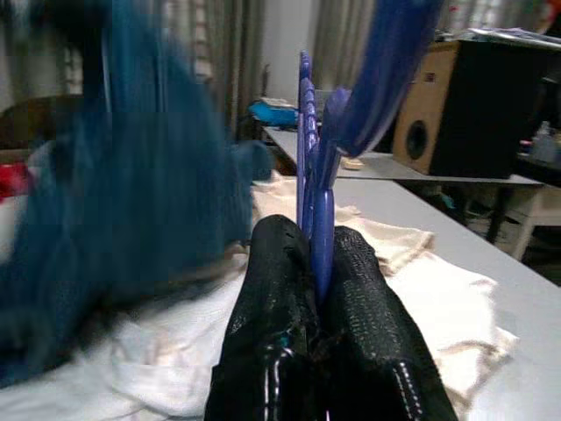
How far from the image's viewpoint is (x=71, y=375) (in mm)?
241

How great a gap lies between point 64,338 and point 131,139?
0.154 m

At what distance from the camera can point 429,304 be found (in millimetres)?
324

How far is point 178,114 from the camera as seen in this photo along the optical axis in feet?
0.741

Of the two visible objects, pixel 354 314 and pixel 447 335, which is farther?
pixel 447 335

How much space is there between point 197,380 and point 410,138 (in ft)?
2.995

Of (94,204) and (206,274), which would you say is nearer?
(94,204)

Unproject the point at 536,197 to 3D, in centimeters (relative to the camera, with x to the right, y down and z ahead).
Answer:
(68.7, -3.0, 95.4)

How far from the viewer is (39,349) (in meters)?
0.237

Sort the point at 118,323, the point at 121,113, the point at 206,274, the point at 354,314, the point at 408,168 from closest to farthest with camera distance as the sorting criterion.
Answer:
1. the point at 354,314
2. the point at 121,113
3. the point at 118,323
4. the point at 206,274
5. the point at 408,168

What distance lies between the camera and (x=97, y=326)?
278mm

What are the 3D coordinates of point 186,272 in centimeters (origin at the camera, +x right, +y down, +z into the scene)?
(-8.6, 5.6, 31.0)

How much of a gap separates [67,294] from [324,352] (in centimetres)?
23.0

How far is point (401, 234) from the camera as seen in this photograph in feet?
1.466

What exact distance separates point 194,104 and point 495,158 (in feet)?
2.997

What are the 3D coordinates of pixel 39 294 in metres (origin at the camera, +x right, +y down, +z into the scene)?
(-0.157, 0.055, 0.223)

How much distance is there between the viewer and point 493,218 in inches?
39.95

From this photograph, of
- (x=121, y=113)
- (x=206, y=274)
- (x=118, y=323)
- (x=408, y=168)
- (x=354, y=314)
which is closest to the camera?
(x=354, y=314)

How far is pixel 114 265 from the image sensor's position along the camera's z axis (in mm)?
247

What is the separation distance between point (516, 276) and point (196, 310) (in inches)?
16.52

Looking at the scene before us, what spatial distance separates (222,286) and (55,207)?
16.4 cm

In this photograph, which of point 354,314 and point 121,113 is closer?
point 354,314

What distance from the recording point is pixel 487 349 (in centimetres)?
29.8
